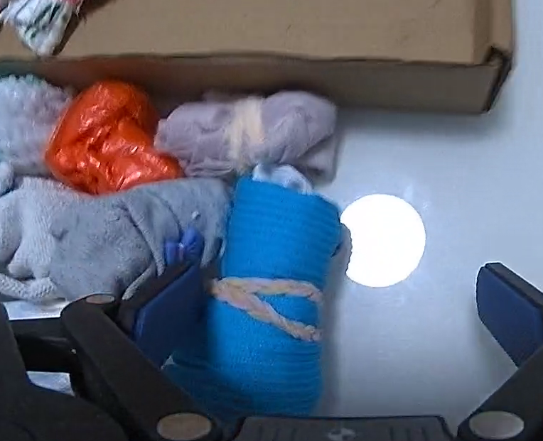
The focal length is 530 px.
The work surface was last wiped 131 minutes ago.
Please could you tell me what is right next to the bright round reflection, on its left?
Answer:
A blue bundle with a tan band
What is the depth value of the grey sock located at (x=87, y=234)?
Answer:
16.2 centimetres
For this image, is the camera closer to the spot at pixel (x=453, y=206) or not, when compared with the spot at pixel (x=26, y=91)?
Answer:
Yes
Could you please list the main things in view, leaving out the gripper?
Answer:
Blue bundle, grey cloth bundles, shiny red-orange bundle, cardboard box
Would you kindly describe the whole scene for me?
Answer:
Several soft, bundled items in blue, grey and red-orange are gathered on a pale, glossy surface, with the edge of a cardboard box behind them. Dark gripper parts with blue pads reach in from the bottom and sides. A bright round reflection shows on the empty part of the surface.
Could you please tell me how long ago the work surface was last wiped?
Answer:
131 minutes ago
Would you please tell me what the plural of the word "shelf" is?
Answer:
The plural of "shelf" is "shelves".
